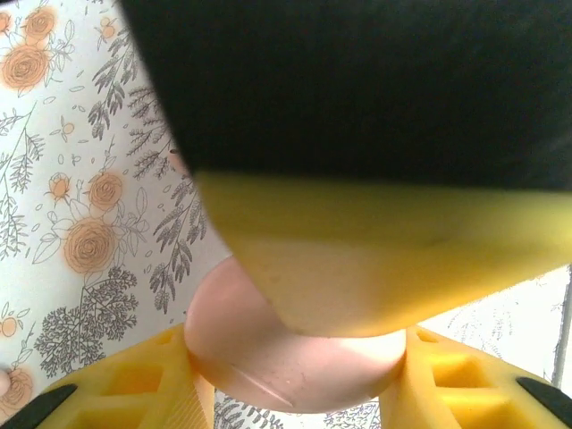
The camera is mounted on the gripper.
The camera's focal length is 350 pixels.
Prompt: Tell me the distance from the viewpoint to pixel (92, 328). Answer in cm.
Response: 23.6

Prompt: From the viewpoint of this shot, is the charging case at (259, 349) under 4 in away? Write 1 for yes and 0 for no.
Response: 1

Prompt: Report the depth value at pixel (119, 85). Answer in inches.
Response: 10.9

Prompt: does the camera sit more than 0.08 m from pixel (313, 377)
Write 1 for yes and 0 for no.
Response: 0

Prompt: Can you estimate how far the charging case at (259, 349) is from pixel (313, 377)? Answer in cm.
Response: 1.1

